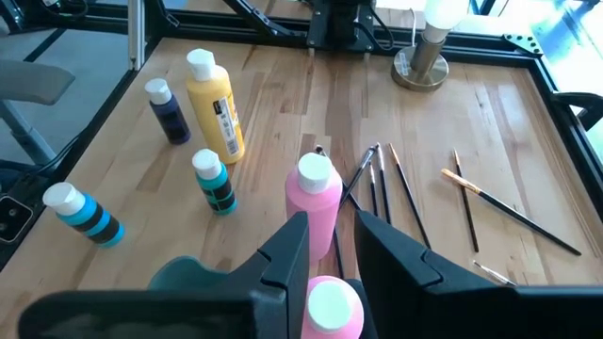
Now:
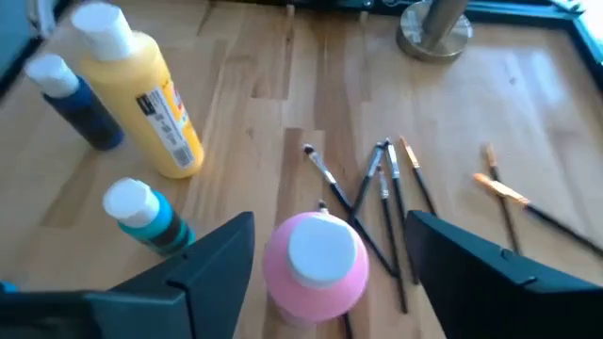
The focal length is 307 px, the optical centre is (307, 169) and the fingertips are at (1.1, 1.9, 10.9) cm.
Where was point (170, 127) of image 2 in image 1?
[228, 124]
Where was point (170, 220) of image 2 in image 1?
[225, 180]
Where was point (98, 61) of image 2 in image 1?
[195, 80]
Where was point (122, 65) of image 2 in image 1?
[207, 83]
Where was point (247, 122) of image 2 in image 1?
[276, 129]
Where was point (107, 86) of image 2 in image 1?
[198, 94]
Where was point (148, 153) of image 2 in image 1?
[210, 143]
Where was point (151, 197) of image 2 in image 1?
[218, 162]
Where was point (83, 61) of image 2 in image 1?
[187, 80]
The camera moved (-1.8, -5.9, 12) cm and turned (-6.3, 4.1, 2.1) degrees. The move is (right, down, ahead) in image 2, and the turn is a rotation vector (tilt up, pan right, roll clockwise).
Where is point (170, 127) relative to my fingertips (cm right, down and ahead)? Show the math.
Same point in image 1: (228, 124)
Lens distortion: small
Corrected for the turn = (228, 124) rotated by (6.3, -4.1, -2.1) degrees = (200, 91)
Shift in y = 91 − 127 = -36 px
Pixels from centre = 91 − 169 = -78 px
Depth = (focal length × move down − pixels from centre × move ahead) ÷ shift = (307 × (-5.9) − (-78) × 12) ÷ (-36) = (-1811.3 − (-936)) ÷ (-36) = -875.3 ÷ (-36) = 24.3 cm
Right of the camera ≈ -11.0 cm
Down from the camera ≈ -3.3 cm
Offset = (right, down, depth) − fingertips = (-11.0, -3.3, 24.3) − (1.1, 1.9, 10.9) = (-12.1, -5.2, 13.4) cm
Between the fingers? no
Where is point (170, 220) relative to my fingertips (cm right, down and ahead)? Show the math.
Same point in image 1: (225, 180)
Lens distortion: small
Corrected for the turn = (225, 180) rotated by (6.3, -4.1, -2.1) degrees = (201, 150)
Shift in y = 150 − 220 = -70 px
Pixels from centre = 150 − 169 = -19 px
Depth = (focal length × move down − pixels from centre × move ahead) ÷ shift = (307 × (-5.9) − (-19) × 12) ÷ (-70) = (-1811.3 − (-228)) ÷ (-70) = -1583.3 ÷ (-70) = 22.6 cm
Right of the camera = (x − centre x) × depth ÷ focal length = (170 − 307) × 22.6 ÷ 307 = -10.1 cm
Down from the camera = (y − centre y) × depth ÷ focal length = (220 − 169) × 22.6 ÷ 307 = 3.8 cm
Offset = (right, down, depth) − fingertips = (-10.1, 3.8, 22.6) − (1.1, 1.9, 10.9) = (-11.2, 1.9, 11.7) cm
Between the fingers? no
